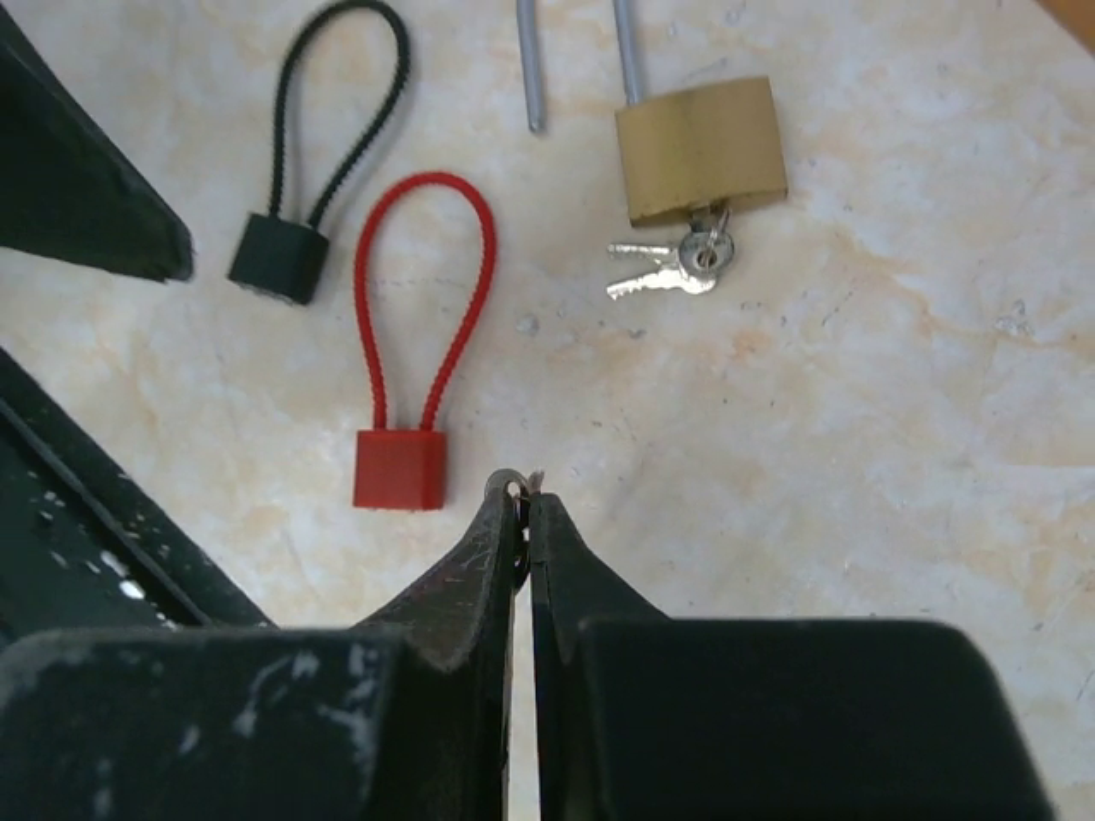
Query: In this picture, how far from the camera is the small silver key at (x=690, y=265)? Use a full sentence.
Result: The distance from the camera to the small silver key at (x=690, y=265) is 24.4 cm.
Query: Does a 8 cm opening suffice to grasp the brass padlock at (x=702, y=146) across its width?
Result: Yes.
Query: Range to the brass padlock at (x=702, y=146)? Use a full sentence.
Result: The camera is separated from the brass padlock at (x=702, y=146) by 24.0 cm.
